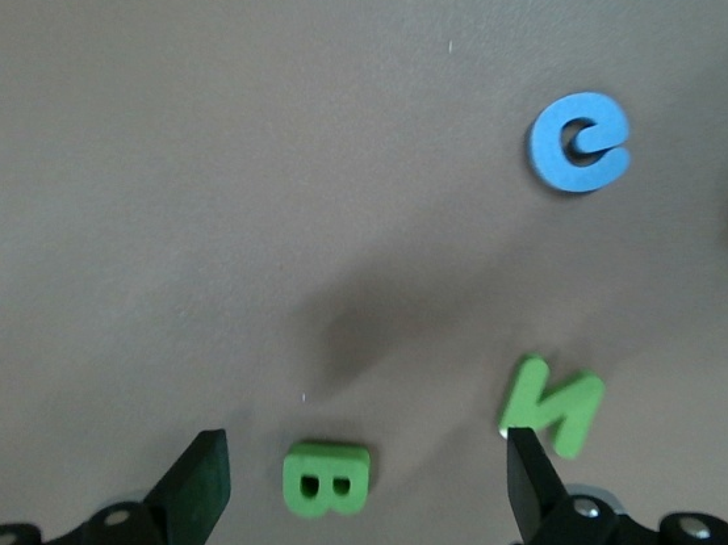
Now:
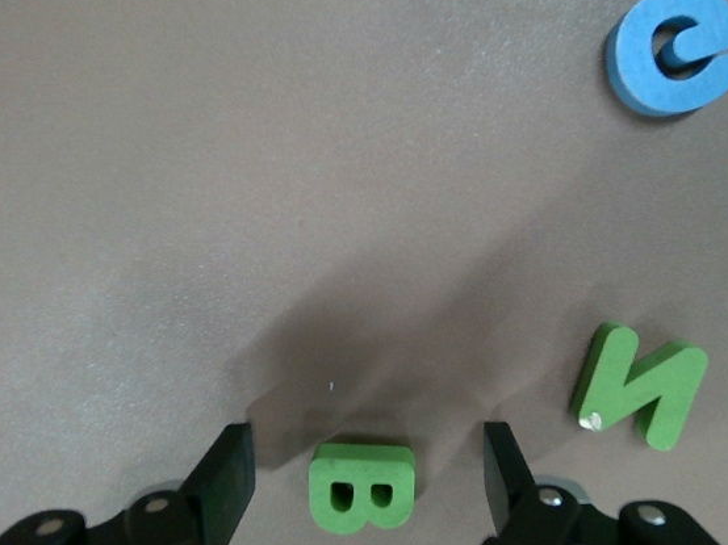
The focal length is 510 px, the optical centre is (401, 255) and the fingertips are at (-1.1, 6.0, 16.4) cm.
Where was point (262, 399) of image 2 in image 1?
[244, 407]
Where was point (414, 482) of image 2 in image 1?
[368, 476]
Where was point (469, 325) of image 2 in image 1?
[416, 352]
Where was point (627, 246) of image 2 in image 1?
[543, 293]
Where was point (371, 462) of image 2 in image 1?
[333, 459]
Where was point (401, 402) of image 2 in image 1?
[360, 411]
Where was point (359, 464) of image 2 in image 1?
[324, 461]
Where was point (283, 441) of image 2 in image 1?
[261, 441]
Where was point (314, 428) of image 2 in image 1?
[288, 431]
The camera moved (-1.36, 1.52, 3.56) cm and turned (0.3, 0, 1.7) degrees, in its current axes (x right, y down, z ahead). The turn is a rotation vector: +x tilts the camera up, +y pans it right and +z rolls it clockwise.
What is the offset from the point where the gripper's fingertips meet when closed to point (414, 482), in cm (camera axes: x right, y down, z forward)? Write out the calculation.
Match in image 1: (368, 476)
Lens distortion: small
With the camera's turn undone = (368, 476) rotated by (-0.3, 0, -1.7) degrees = (375, 480)
Shift in x = 375 - 414 = -39 px
Pixels from centre = 375 - 401 = -26 px
Depth = (focal length * move right - pixels from centre * move ahead) / shift = (510 * (-1.36) - (-26) * 3.56) / (-39) = (-693.6 - (-92.56)) / (-39) = -601.04 / (-39) = 15.4 cm
Right of the camera = (x - centre x) * depth / focal length = (414 - 401) * 15.4 / 510 = 0.4 cm
Down from the camera = (y - centre y) * depth / focal length = (482 - 255) * 15.4 / 510 = 6.9 cm
Offset = (right, down, depth) - fingertips = (0.4, 6.9, 15.4) - (-1.1, 6.0, 16.4) = (1.5, 0.9, -1.0) cm
Would closing now pinch that exact spot? yes
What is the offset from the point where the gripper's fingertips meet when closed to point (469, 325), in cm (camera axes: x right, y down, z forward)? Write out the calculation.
Match in image 1: (416, 352)
Lens distortion: small
With the camera's turn undone = (416, 352) rotated by (-0.3, 0, -1.7) degrees = (419, 354)
Shift in x = 419 - 469 = -50 px
Pixels from centre = 419 - 401 = 18 px
Depth = (focal length * move right - pixels from centre * move ahead) / shift = (510 * (-1.36) - 18 * 3.56) / (-50) = (-693.6 - 64.08) / (-50) = -757.68 / (-50) = 15.2 cm
Right of the camera = (x - centre x) * depth / focal length = (469 - 401) * 15.2 / 510 = 2.0 cm
Down from the camera = (y - centre y) * depth / focal length = (325 - 255) * 15.2 / 510 = 2.1 cm
Offset = (right, down, depth) - fingertips = (2.0, 2.1, 15.2) - (-1.1, 6.0, 16.4) = (3.1, -3.9, -1.2) cm
Would closing now pinch that exact spot? no
